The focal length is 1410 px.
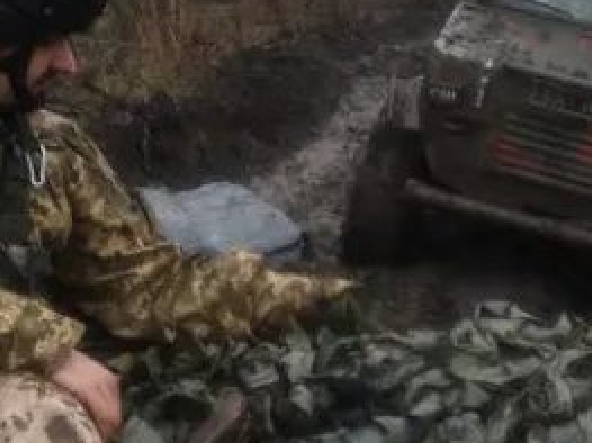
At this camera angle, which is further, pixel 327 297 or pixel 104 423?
pixel 327 297

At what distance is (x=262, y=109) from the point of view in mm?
10861

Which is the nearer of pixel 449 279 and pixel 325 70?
pixel 449 279

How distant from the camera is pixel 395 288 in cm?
759

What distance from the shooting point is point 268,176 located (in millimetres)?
9901

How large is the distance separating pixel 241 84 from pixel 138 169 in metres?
2.42

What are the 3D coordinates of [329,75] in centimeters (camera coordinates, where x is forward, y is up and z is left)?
(1258, 129, -29)

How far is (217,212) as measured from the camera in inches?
208

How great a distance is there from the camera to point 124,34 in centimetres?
1153

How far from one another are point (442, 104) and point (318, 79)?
200 inches

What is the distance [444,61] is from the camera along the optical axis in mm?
7245

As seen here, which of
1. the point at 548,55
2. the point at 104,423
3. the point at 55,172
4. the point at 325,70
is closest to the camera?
the point at 104,423

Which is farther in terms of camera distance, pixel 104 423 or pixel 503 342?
pixel 503 342

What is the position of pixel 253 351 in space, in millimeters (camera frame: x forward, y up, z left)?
(3402, -315, 104)

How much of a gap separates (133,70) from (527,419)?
769 cm

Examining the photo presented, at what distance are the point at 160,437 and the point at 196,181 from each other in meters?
6.08

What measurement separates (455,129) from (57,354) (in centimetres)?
499

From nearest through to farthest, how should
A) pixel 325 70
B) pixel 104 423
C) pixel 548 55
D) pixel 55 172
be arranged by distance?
1. pixel 104 423
2. pixel 55 172
3. pixel 548 55
4. pixel 325 70

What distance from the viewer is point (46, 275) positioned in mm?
3244

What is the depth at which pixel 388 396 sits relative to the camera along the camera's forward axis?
3.32 meters

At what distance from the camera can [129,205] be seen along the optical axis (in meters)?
3.28

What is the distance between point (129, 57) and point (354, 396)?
7.80 m

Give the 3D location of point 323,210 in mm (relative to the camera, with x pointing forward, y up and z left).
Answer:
(9443, 74, -175)
